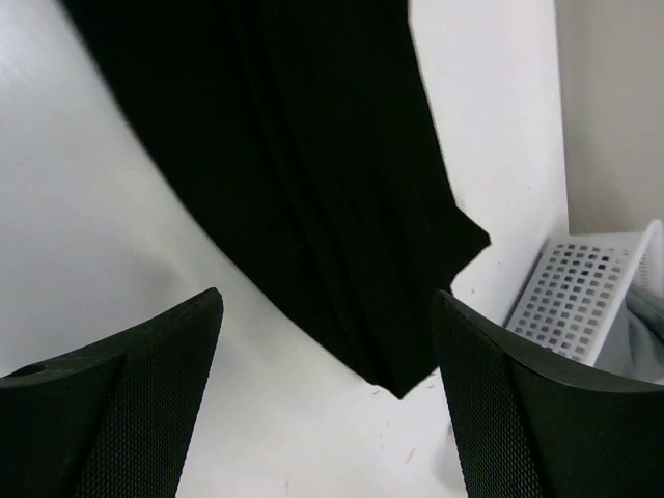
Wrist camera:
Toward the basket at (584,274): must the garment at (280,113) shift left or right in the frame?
right
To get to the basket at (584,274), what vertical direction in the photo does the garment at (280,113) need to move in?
down
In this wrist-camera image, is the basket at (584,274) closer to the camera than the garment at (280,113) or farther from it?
farther
